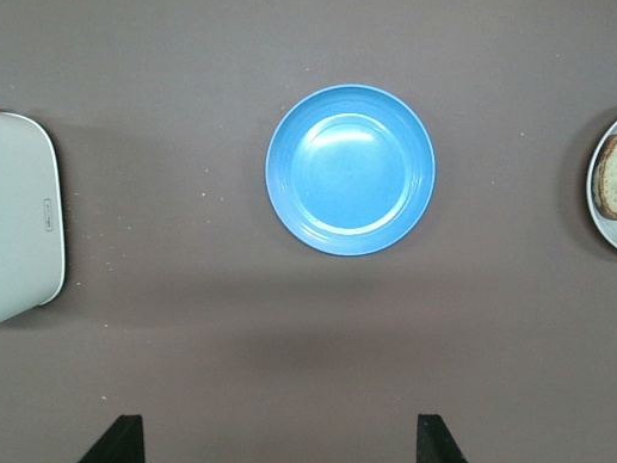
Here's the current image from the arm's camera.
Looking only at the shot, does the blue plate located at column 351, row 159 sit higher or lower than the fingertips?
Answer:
higher
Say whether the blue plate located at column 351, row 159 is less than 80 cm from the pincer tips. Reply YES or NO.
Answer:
YES
